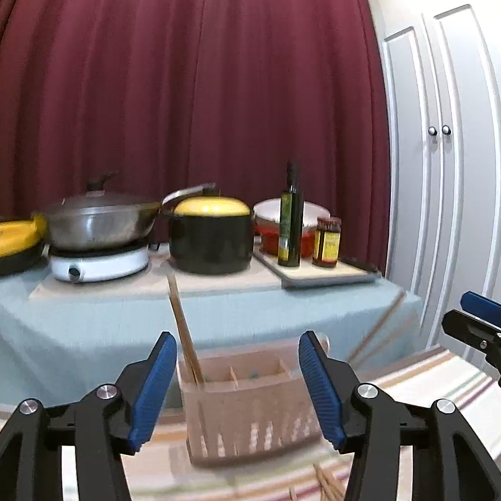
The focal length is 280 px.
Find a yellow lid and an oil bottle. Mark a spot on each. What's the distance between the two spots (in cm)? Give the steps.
Yellow lid: at (211, 207), depth ≈ 61.4 cm
Oil bottle: at (291, 217), depth ≈ 65.5 cm
Gap across the image ≈ 18.8 cm
Depth gap = 65.5 − 61.4 = 4.1 cm
Straight-line distance = √(gap across the image² + depth gap²) = √(18.8² + 4.1²) = 19.2 cm
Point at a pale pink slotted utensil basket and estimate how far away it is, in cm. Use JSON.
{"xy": [247, 411], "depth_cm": 26.4}
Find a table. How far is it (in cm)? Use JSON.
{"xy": [58, 321], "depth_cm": 44.1}
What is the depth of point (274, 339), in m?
0.523
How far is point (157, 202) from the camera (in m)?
0.607
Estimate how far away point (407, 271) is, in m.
1.008
